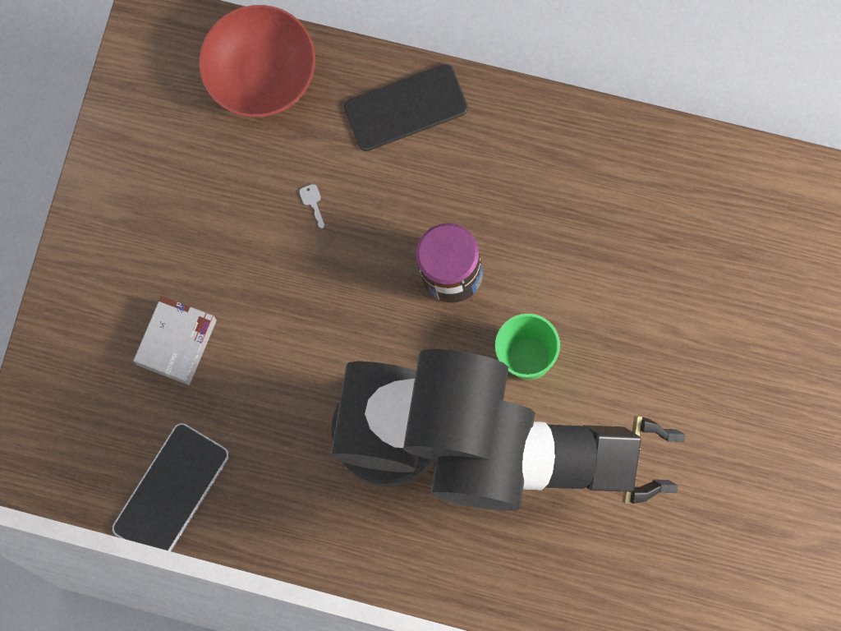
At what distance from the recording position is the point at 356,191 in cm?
327.5

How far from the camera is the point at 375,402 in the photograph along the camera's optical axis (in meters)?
3.037

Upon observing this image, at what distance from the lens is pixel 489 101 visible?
3.287 metres

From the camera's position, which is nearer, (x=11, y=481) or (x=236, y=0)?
(x=11, y=481)

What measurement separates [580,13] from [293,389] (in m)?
1.058

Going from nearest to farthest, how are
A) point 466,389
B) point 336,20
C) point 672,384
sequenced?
point 466,389
point 672,384
point 336,20

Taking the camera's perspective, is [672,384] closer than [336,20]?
Yes

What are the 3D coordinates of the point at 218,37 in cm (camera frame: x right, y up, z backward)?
(-25.0, 34.4, -329.9)

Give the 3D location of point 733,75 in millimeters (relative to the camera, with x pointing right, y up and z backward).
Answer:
(470, 359, -4005)

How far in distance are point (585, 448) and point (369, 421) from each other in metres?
0.254

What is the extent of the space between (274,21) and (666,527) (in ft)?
2.584

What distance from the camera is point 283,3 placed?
13.379 feet

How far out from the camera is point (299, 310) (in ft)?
10.657

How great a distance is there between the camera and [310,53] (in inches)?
129.26

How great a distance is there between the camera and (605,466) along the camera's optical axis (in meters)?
2.999

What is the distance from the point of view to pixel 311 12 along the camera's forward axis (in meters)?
4.072

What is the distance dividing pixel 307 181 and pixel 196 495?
1.345ft
